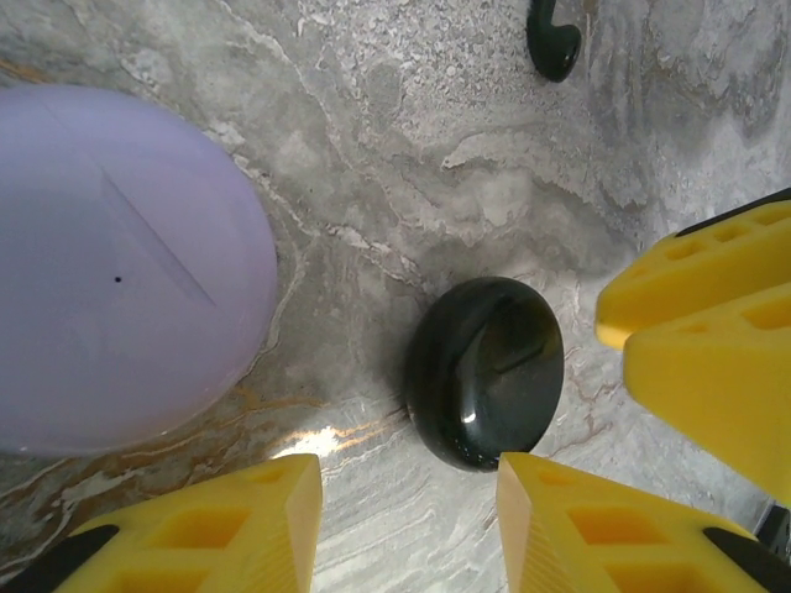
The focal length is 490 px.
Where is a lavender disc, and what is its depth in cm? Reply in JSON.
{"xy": [110, 272], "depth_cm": 6.3}
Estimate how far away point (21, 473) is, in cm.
7.4
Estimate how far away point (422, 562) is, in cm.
13.4
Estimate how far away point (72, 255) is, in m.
0.060
